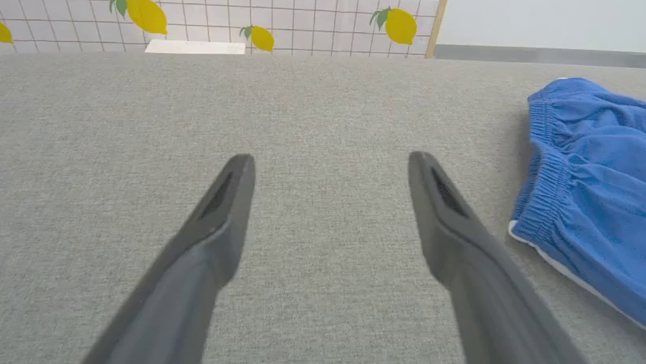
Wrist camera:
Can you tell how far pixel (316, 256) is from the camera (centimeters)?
About 23.1 cm from the camera.
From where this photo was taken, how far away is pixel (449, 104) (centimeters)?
Looks like 36.4 cm.
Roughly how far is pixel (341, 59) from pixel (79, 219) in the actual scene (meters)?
Around 0.305 m, point to point.
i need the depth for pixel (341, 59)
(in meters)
Its depth is about 0.430 m.
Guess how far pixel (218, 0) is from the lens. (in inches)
It's 32.0 in away.
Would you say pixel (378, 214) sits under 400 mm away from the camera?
Yes
